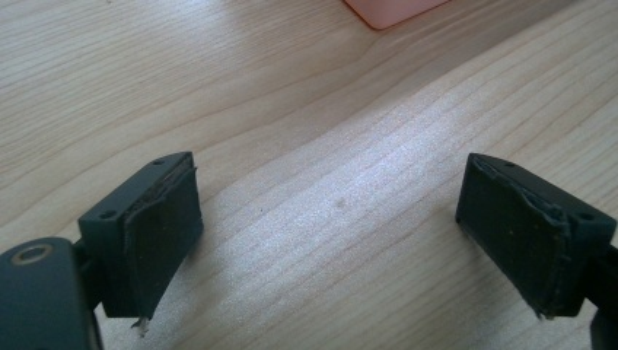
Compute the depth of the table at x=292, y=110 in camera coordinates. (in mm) Somewhere near 124 millimeters.
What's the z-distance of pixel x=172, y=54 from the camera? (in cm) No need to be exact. Somewhere near 13 centimeters.
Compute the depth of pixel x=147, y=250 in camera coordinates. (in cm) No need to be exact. Estimated at 7 centimeters.
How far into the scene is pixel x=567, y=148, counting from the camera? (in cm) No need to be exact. Estimated at 12 centimeters.
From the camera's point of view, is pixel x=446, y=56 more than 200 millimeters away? No
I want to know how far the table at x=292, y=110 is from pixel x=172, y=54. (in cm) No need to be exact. I'd say 6 centimeters.
